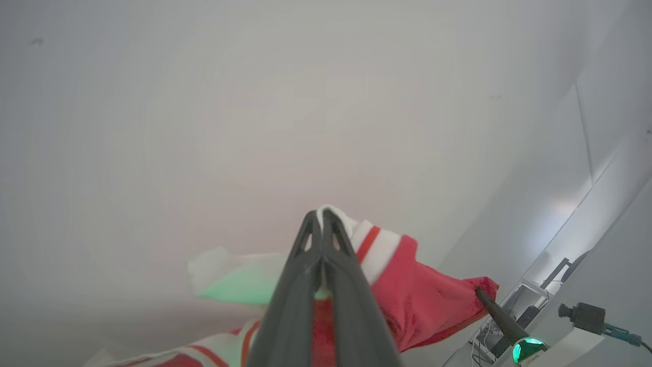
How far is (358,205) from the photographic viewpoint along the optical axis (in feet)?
1.445

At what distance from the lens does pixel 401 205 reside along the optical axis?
499 mm

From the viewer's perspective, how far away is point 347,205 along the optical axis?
427 mm
